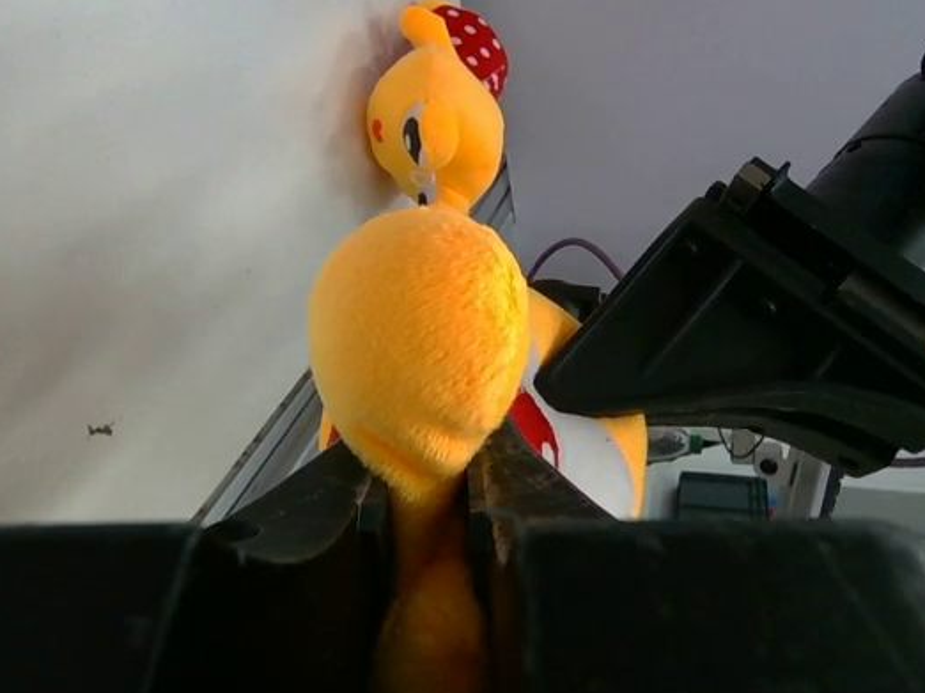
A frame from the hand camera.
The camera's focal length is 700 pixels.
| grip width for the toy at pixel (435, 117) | 88mm. |
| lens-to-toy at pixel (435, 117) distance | 425mm. |
